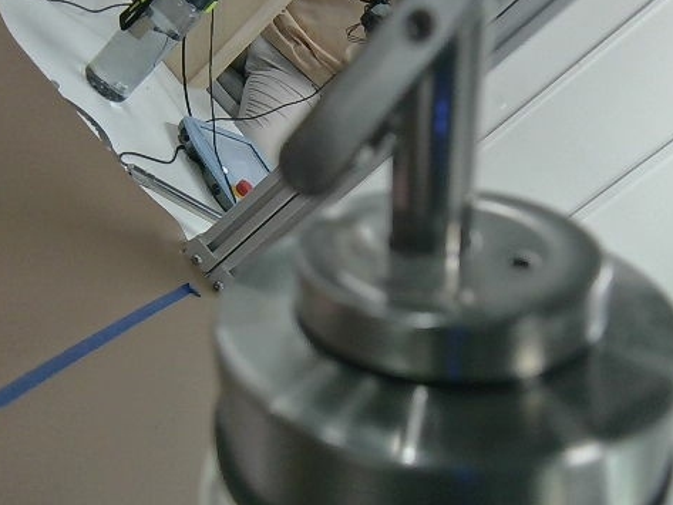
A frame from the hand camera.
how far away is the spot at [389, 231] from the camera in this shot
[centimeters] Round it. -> 14 centimeters
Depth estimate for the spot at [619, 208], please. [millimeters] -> 2308 millimeters
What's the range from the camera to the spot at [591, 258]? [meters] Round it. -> 0.13 meters
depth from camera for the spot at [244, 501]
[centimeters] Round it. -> 13 centimeters
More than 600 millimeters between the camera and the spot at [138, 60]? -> yes
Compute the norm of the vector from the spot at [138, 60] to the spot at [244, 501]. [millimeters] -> 931 millimeters
